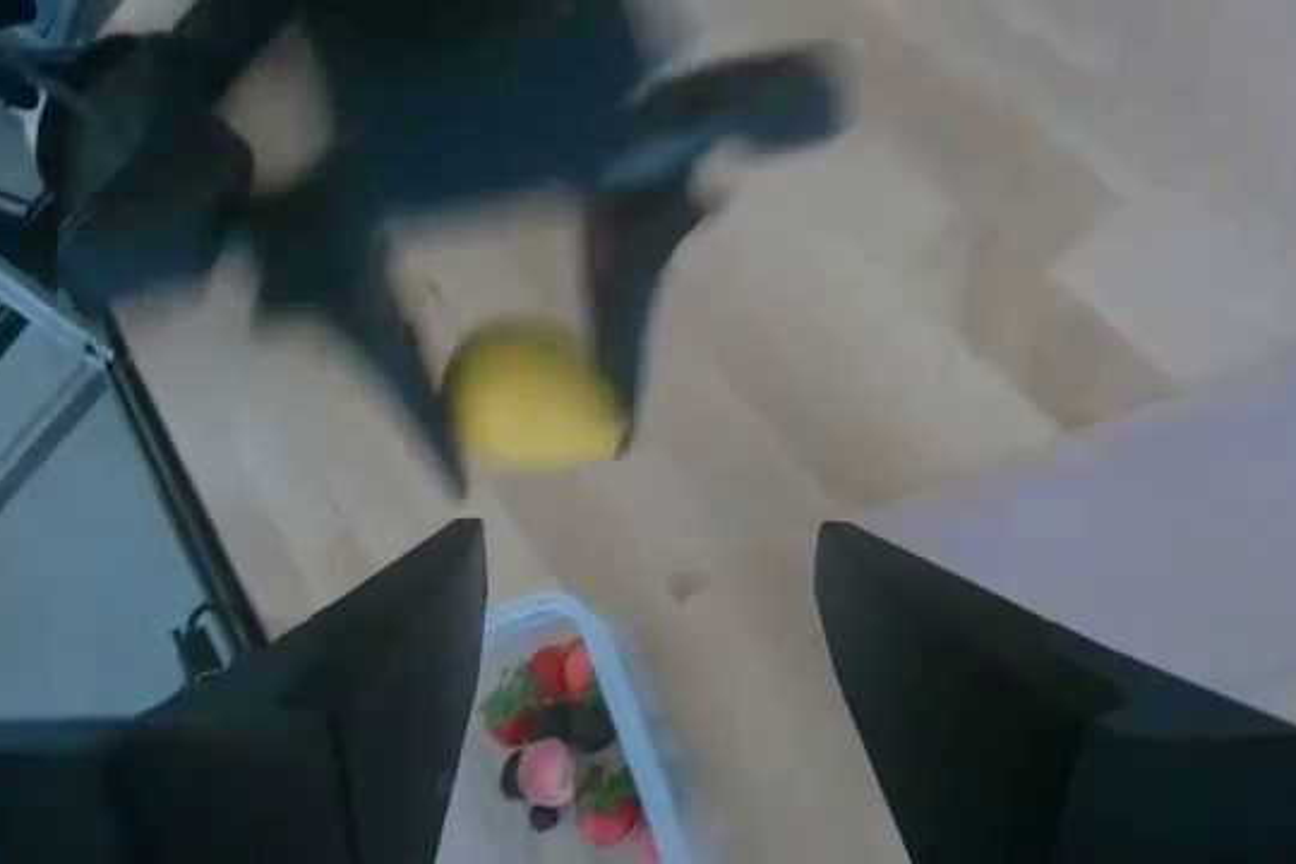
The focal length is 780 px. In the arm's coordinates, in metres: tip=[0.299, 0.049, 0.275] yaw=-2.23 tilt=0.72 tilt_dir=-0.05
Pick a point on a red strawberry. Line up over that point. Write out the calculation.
Red strawberry: at (543, 668)
Going straight down, the gripper lands at: (893, 588)
Offset right in the picture ≈ -0.173 m
Offset up in the picture ≈ -0.042 m
Picture right, in the arm's axes = (cos(yaw), sin(yaw)) = (cos(-2.23), sin(-2.23)) = (-0.612, -0.790)
Picture up, in the arm's axes = (-sin(yaw), cos(yaw)) = (0.790, -0.612)
Move = offset right * picture right + offset up * picture up = -0.173 * (-0.612, -0.790) + (-0.042) * (0.790, -0.612) = (0.073, 0.162) m
Target = tip + move = (0.299, 0.049) + (0.073, 0.162) = (0.372, 0.211) m
Distance to move = sqrt(0.073^2 + 0.162^2) = 0.178 m
Already lined up (within 0.02 m)? 0.178 >= 0.02, so no
